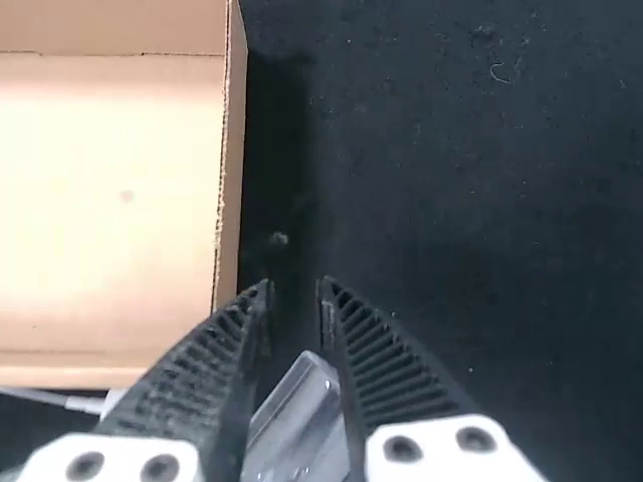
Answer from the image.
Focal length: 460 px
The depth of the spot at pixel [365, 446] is 8 cm.
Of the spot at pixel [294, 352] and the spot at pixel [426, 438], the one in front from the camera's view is the spot at pixel [426, 438].
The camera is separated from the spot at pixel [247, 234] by 20 cm.
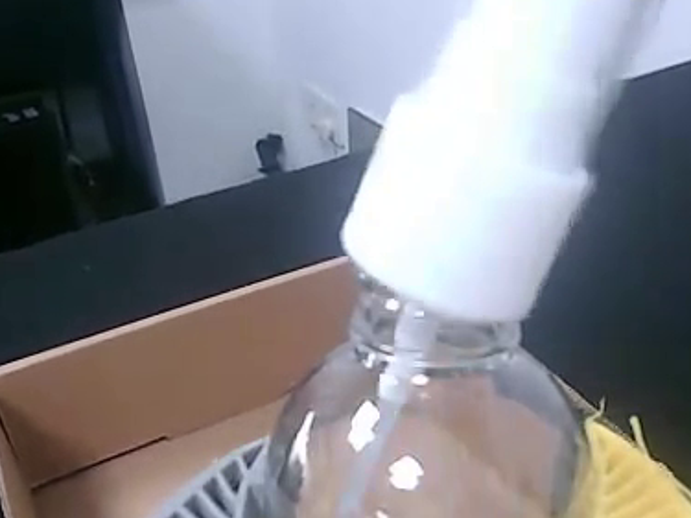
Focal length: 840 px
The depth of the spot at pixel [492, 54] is 9 cm.
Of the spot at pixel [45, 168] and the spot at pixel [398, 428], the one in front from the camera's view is the spot at pixel [398, 428].
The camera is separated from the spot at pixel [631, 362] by 36 cm.
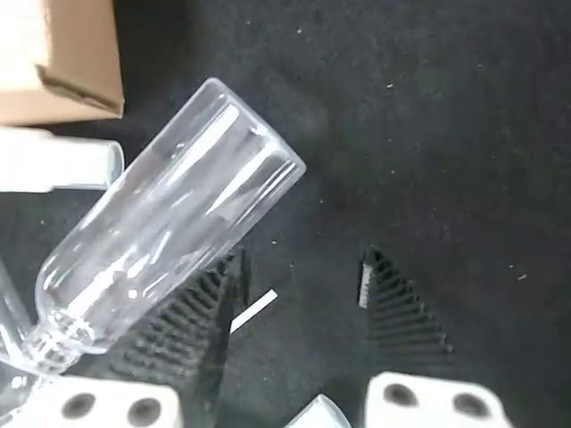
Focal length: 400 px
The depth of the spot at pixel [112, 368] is 8 cm.
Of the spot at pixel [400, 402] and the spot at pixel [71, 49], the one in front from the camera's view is the spot at pixel [400, 402].
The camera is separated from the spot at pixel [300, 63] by 15 cm.
